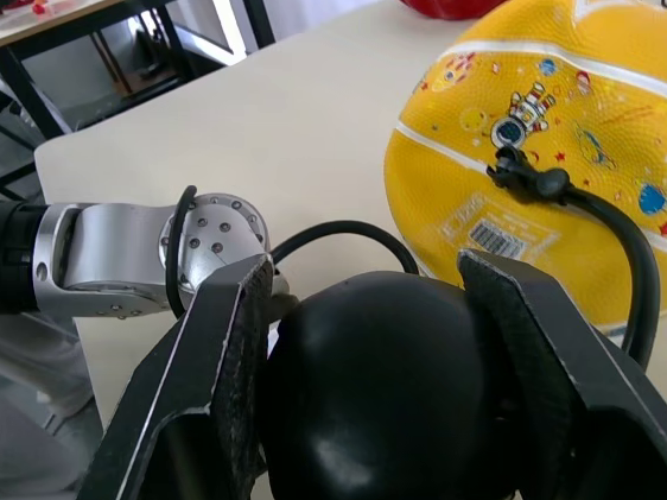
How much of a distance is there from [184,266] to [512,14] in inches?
8.13

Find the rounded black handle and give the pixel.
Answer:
(379,403)

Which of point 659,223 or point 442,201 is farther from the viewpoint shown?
point 442,201

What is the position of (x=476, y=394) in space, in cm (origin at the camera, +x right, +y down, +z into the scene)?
(2.1, 2.2, 7.1)

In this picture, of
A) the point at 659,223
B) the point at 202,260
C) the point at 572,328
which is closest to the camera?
the point at 572,328

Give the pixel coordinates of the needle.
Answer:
(516, 172)

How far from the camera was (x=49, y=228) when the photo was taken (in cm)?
23.5

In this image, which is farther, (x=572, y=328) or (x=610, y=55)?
(x=610, y=55)

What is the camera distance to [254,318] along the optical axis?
83 millimetres

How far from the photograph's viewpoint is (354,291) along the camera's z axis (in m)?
0.088

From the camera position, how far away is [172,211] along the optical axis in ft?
0.858

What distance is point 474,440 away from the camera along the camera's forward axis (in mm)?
68

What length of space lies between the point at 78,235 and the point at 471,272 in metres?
0.226

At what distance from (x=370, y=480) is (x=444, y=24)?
0.720m

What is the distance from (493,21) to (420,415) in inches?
8.80

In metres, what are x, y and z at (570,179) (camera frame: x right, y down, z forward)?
(0.103, -0.031, 0.204)

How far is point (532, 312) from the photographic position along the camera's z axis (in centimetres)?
6.9

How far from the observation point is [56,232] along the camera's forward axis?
0.235m

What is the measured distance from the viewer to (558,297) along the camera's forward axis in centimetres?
7.1
